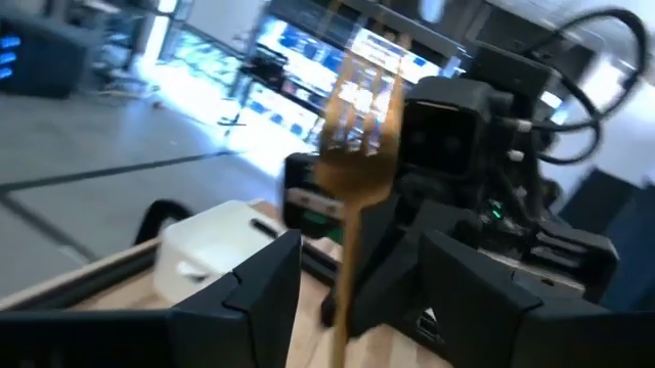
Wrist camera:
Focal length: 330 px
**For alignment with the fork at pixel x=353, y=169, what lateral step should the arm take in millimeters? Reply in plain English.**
The lateral move that lines the hand up with the fork at pixel x=353, y=169 is 3 mm to the left.

